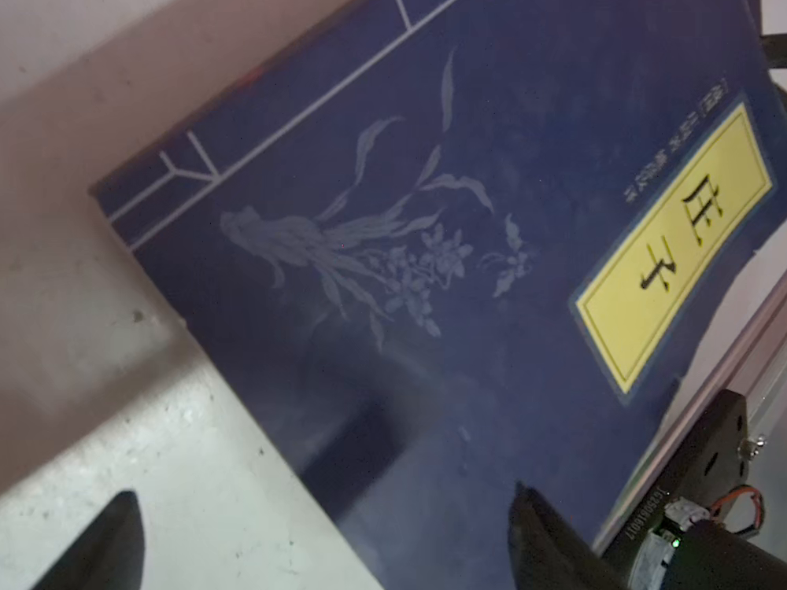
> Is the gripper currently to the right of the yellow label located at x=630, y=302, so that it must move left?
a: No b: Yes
a
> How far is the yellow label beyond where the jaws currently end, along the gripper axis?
5 cm.
